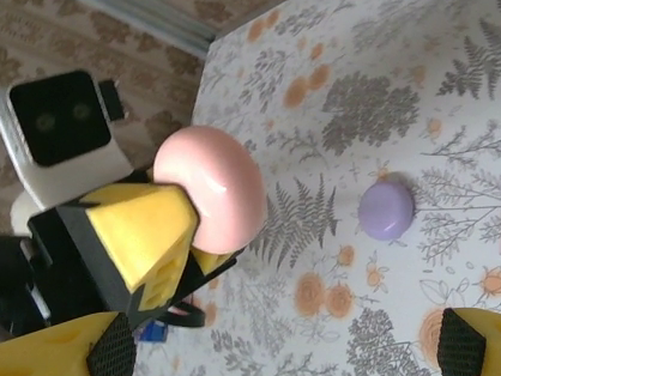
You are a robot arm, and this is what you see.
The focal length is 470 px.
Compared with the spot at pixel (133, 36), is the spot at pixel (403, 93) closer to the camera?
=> Yep
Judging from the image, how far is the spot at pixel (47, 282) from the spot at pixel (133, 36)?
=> The distance is about 67.8 cm.
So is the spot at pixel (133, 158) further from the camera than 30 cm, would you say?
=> Yep
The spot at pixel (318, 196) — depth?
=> I'd say 47.2 cm.
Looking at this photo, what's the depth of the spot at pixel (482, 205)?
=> It's 32.4 cm away.
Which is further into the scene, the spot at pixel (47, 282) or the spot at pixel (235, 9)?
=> That's the spot at pixel (235, 9).
